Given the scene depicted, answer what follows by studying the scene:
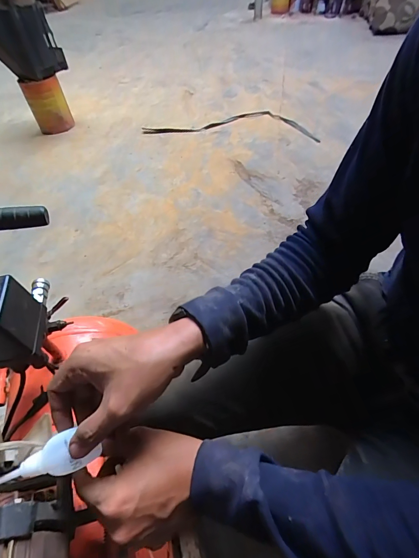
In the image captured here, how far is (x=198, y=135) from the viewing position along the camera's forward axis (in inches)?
60.03

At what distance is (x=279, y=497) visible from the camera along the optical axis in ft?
0.820

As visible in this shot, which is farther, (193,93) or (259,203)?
(193,93)

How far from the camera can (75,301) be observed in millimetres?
899

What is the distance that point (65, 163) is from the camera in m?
1.391

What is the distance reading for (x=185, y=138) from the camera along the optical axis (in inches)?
59.68

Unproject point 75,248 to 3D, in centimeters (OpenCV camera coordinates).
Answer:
(-45.0, -10.2, 105.5)

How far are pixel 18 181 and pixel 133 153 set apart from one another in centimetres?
51.9

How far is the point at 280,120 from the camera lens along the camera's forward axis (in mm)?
1636

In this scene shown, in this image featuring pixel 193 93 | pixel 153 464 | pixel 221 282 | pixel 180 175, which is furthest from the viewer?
pixel 193 93

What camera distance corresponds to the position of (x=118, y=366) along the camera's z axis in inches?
10.10

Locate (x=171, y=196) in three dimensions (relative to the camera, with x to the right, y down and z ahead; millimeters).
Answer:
(-148, -325, 1230)

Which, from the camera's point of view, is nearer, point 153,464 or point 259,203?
point 153,464

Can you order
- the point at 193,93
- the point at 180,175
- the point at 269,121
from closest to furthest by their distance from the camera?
the point at 180,175 → the point at 269,121 → the point at 193,93

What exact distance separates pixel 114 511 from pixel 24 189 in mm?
1414

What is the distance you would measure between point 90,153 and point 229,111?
786 mm

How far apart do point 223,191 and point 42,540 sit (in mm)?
1129

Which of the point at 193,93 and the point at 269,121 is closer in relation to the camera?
the point at 269,121

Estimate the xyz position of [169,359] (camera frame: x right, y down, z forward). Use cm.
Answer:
(-3.3, 6.7, 26.0)

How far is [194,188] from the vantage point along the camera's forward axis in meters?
1.246

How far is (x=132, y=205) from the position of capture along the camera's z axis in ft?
4.006

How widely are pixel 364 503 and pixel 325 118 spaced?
5.833ft
